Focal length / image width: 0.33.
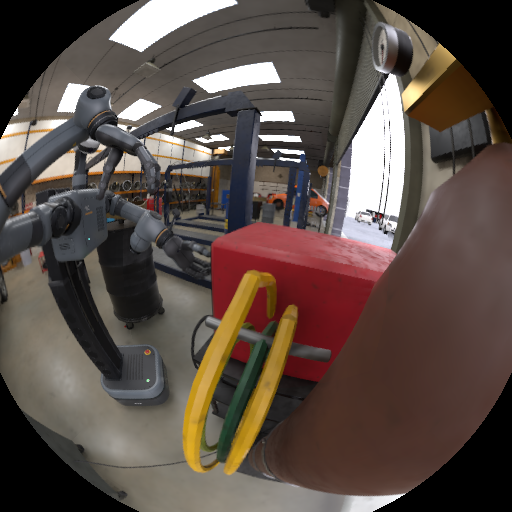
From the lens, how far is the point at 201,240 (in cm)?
381.9

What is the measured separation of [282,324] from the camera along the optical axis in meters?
0.156

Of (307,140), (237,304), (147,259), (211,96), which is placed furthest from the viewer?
(307,140)

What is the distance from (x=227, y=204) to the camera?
10.964 feet

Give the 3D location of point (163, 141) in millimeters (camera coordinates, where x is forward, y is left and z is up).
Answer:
(6419, 4766, 5899)

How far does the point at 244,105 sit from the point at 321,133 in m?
8.273

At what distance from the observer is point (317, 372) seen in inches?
14.51

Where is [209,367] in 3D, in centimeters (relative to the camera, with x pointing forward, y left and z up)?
(10.0, 3.3, -8.0)

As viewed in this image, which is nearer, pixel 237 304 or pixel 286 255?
pixel 237 304

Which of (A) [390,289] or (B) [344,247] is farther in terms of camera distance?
(B) [344,247]

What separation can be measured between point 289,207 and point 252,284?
372.9 cm

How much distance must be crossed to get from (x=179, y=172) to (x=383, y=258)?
1049.9 cm

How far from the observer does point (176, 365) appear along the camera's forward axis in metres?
1.063

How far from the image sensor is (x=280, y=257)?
12.23 inches

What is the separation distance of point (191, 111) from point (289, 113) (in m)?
6.326

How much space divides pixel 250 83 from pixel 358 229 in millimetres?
10625

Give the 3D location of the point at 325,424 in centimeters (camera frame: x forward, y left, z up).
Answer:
(7.5, -5.3, -12.8)

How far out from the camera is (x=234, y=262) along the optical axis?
1.123ft

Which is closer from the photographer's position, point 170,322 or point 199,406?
point 199,406

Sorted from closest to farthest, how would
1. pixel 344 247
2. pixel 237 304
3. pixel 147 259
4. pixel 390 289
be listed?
pixel 390 289, pixel 237 304, pixel 344 247, pixel 147 259

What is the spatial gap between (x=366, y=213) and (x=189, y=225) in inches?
705.28

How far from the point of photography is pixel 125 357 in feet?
2.532

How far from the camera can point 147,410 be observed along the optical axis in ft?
2.052
